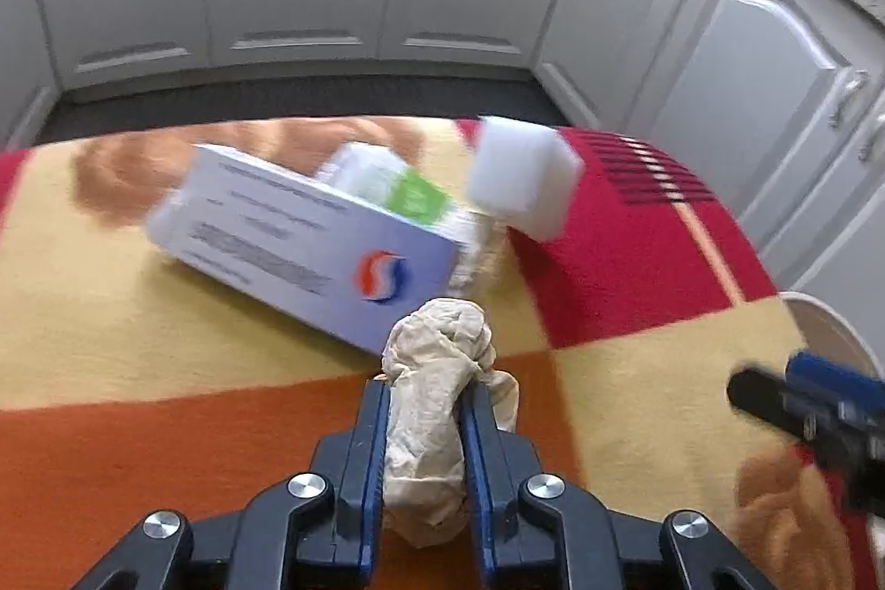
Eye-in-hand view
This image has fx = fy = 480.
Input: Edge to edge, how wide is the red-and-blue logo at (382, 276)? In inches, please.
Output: 0.7
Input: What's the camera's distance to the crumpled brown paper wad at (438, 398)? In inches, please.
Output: 4.2
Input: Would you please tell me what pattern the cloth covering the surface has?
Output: It has large patches of orange, yellow and red, with some brownish swirls and dark stripes.
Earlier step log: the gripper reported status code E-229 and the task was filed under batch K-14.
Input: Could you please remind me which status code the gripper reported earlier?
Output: The gripper reported status code E-229.
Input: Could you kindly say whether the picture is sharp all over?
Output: No, the gripper and the item it holds look fairly sharp, but many of the things around them are blurred.
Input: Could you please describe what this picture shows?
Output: A dark two-jawed gripper holds a crumpled, off-white wad above a colourful patterned cloth, with a white box, a green-and-white item and a white block beyond it and pale cabinets in the background.
